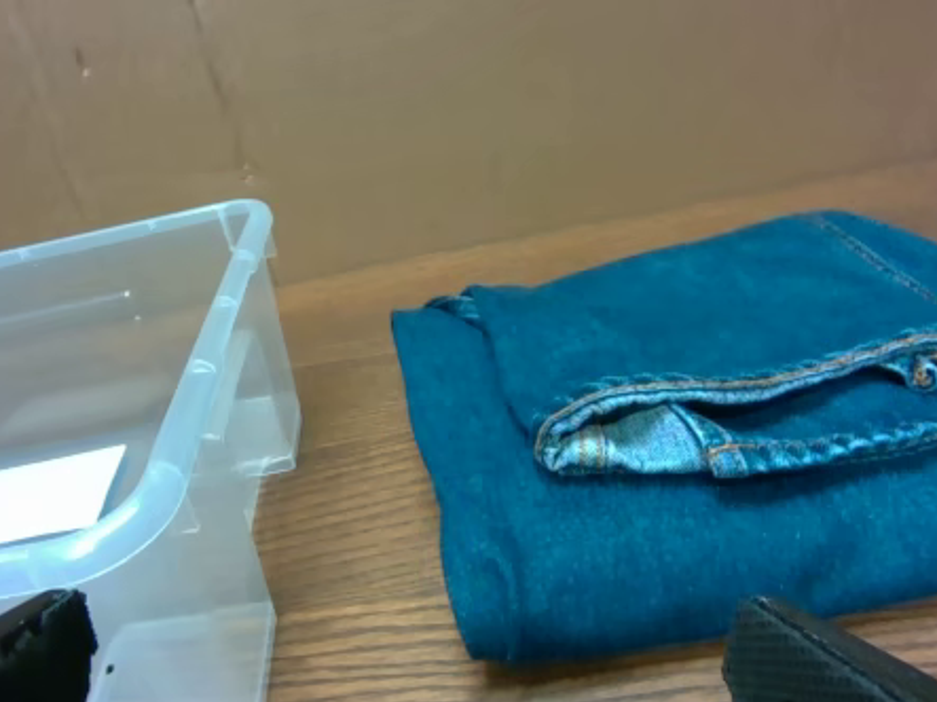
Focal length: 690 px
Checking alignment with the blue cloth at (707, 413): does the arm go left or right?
Right.
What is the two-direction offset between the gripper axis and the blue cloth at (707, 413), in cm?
Right 13 cm, then down 6 cm.
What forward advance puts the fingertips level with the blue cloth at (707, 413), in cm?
19 cm.
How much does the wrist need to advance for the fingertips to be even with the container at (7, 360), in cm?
33 cm.
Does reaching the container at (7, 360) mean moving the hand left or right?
Left.
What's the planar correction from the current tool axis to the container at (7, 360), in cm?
Left 26 cm, then down 10 cm.
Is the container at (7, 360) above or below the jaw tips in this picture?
Above.
